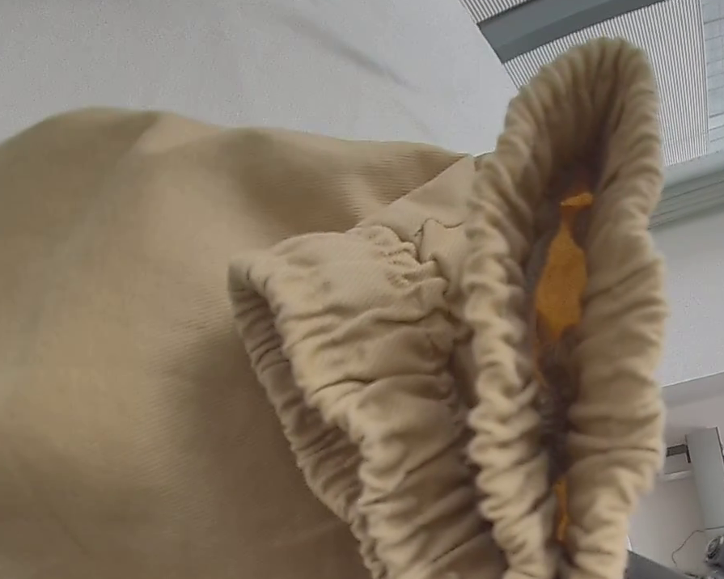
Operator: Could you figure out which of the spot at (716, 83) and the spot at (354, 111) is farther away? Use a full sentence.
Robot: Depth comparison of the spot at (716, 83) and the spot at (354, 111): the farther is the spot at (716, 83).
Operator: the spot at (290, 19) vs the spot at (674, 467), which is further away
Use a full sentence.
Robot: As for the spot at (290, 19) and the spot at (674, 467), the farther away is the spot at (674, 467).
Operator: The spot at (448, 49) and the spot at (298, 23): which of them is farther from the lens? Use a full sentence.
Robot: Of the two, the spot at (448, 49) and the spot at (298, 23), the farther is the spot at (448, 49).
